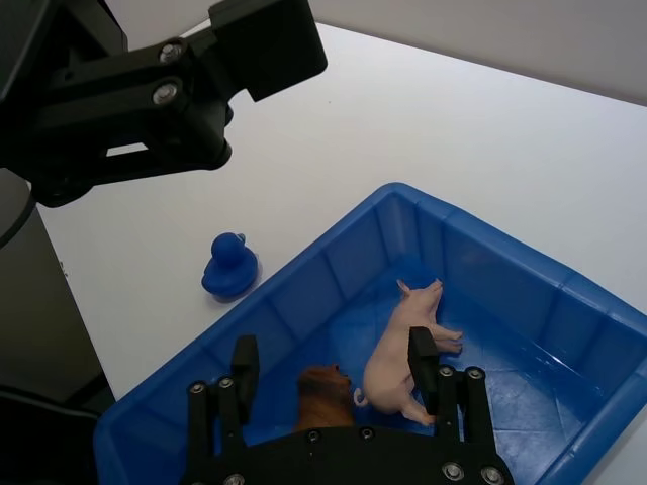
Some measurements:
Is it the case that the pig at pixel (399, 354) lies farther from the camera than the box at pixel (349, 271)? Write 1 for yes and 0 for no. 0
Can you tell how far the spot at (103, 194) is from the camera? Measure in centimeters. In camera coordinates, the spot at (103, 194) has a depth of 49.0 cm.
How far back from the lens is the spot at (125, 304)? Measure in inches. The spot at (125, 304) has a depth from the camera of 14.5 in.
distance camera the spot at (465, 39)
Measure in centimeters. The estimated depth of the spot at (465, 39) from the camera is 45.6 cm.
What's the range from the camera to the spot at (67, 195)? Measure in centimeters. From the viewpoint of this photo, the spot at (67, 195) is 10.3 cm away.
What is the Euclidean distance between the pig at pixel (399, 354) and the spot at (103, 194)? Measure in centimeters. Taking depth into account, the pig at pixel (399, 354) and the spot at (103, 194) are 42.2 cm apart.
